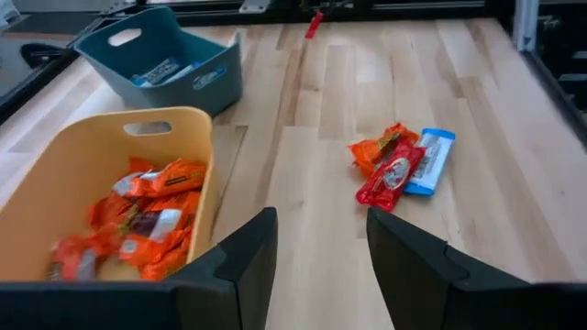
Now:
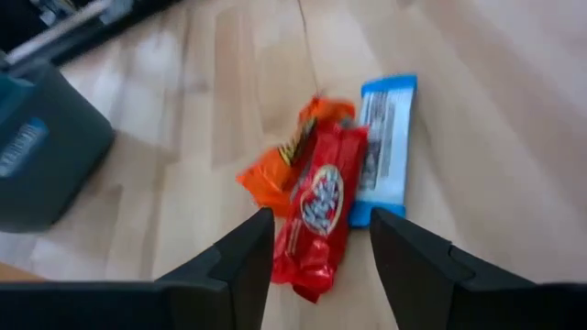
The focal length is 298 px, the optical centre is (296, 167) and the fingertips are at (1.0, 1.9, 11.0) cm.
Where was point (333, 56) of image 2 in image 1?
[408, 105]
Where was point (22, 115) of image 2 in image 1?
[221, 60]
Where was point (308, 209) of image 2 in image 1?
[387, 174]
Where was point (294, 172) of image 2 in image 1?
[381, 155]
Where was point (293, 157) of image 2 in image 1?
[383, 147]
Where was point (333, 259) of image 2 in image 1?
[393, 201]
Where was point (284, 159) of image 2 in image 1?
[378, 146]
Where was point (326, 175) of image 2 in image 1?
[401, 162]
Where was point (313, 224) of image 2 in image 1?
[387, 182]
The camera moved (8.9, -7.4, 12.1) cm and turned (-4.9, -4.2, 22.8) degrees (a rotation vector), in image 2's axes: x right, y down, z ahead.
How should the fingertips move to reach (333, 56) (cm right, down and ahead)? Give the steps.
In image 1: (408, 105)
Lens distortion: small
Corrected for the turn = (408, 105) rotated by (4.9, 4.2, -22.8) degrees = (396, 31)
Parallax in x = 396 - 333 = 63 px
Pixels from centre = 396 - 296 = 100 px
Depth = (focal length * move right - pixels from centre * move ahead) / parallax = (298 * 8.9 - 100 * 12.1) / 63 = (2652.2 - 1210) / 63 = 1442.2 / 63 = 22.9 cm
Right of the camera = (x - centre x) * depth / focal length = (333 - 296) * 22.9 / 298 = 2.8 cm
Down from the camera = (y - centre y) * depth / focal length = (56 - 167) * 22.9 / 298 = -8.5 cm
Offset = (right, down, depth) - fingertips = (2.8, -8.5, 22.9) - (1.0, 1.9, 11.0) = (1.8, -10.4, 11.9) cm
If I closed now, would that point be between the fingertips? no
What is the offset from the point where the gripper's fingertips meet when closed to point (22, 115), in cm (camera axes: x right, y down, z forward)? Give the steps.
In image 1: (221, 60)
Lens distortion: small
Corrected for the turn = (221, 60) rotated by (4.9, 4.2, -22.8) degrees = (201, 68)
Parallax in x = 201 - 22 = 179 px
Pixels from centre = 201 - 296 = -95 px
Depth = (focal length * move right - pixels from centre * move ahead) / parallax = (298 * 8.9 - (-95) * 12.1) / 179 = (2652.2 - (-1149.5)) / 179 = 3801.7 / 179 = 21.2 cm
Right of the camera ≈ -19.7 cm
Down from the camera ≈ -3.7 cm
Offset = (right, down, depth) - fingertips = (-19.7, -3.7, 21.2) - (1.0, 1.9, 11.0) = (-20.7, -5.6, 10.2) cm
If I closed now, would that point be between the fingertips? no
